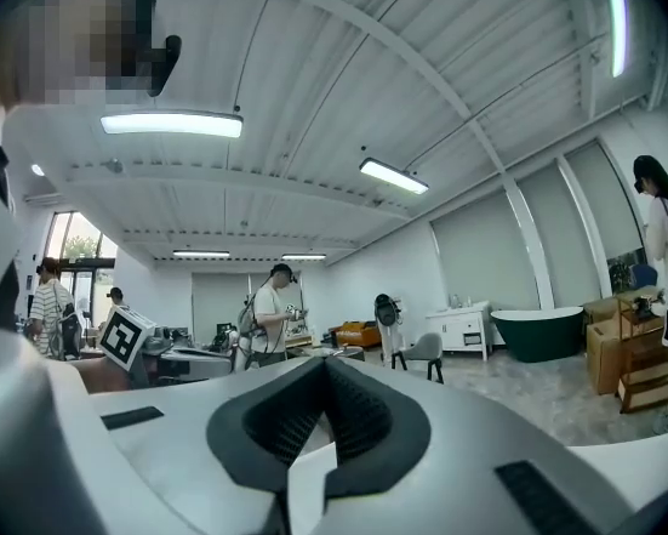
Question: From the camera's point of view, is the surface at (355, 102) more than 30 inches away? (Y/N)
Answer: Y.

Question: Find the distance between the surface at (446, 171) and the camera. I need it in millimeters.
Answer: Approx. 2554 millimeters.

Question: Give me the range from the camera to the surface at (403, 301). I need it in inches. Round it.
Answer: Approx. 163 inches.

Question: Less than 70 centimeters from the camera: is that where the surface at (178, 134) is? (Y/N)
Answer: N.

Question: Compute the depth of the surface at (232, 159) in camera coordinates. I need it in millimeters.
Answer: Approx. 1814 millimeters.

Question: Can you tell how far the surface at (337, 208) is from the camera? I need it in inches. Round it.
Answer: Approx. 134 inches.

